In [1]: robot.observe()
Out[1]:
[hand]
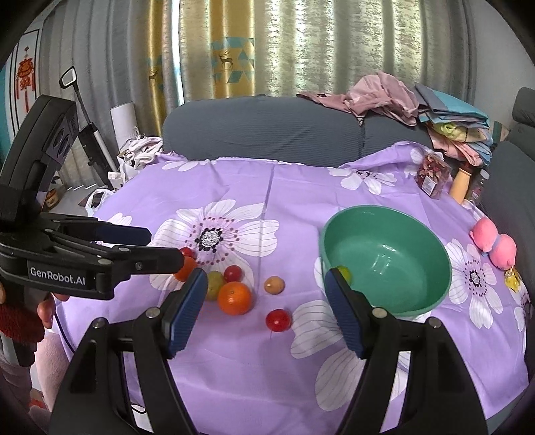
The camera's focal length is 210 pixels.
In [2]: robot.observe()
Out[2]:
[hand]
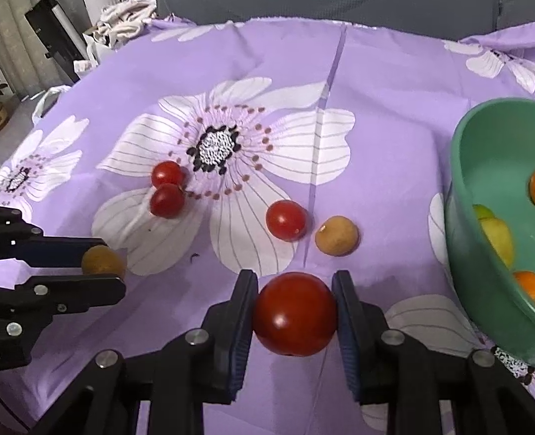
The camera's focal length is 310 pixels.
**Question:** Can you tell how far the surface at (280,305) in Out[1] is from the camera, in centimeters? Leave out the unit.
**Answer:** 25.7

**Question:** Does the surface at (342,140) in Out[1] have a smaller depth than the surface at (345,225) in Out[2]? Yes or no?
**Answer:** no

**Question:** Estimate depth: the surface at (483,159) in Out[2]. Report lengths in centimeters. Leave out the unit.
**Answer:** 19.0

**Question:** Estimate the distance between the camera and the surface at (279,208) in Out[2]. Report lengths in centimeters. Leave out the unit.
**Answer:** 20.6

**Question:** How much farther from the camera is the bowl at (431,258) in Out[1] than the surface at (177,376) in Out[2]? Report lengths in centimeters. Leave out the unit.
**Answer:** 17.9

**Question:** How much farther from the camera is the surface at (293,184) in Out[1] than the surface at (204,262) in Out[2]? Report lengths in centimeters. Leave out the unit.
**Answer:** 30.5

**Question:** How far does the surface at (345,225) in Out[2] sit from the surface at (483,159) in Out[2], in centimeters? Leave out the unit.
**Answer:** 12.7

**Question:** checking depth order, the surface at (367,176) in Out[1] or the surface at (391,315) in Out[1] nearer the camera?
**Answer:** surface at (391,315) in Out[1]

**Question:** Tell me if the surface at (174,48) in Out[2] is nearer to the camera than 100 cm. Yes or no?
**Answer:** yes

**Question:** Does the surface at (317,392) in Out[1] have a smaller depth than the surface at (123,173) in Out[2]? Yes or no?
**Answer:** yes

